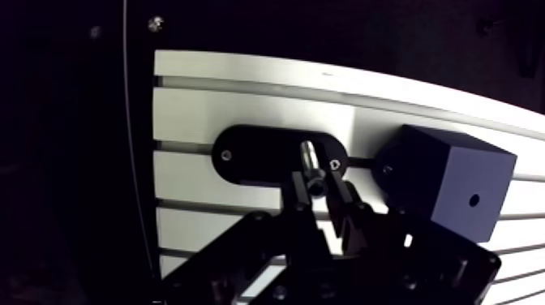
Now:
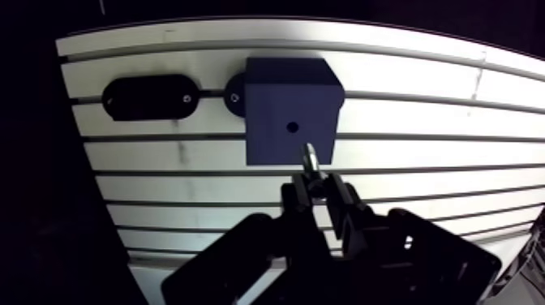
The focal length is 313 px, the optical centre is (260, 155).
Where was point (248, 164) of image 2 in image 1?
hidden
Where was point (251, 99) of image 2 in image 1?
[451, 164]
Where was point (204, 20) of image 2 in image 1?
[369, 71]
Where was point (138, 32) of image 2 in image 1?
[286, 66]
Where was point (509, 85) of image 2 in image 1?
out of view
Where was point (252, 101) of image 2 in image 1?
[451, 167]
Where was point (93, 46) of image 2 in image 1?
[214, 72]
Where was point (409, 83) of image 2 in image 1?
[521, 162]
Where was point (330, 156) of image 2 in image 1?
[490, 234]
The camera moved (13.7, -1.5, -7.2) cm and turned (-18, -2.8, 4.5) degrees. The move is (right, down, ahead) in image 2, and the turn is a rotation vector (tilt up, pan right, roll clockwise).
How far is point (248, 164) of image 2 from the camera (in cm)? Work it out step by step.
Match in image 1: hidden, so can't triangulate
Depth by eye ≈ 26.5 cm
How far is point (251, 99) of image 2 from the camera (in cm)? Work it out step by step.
Match in image 1: (451, 164)
Lens distortion: too large to triangulate
Depth by eye ≈ 23.2 cm
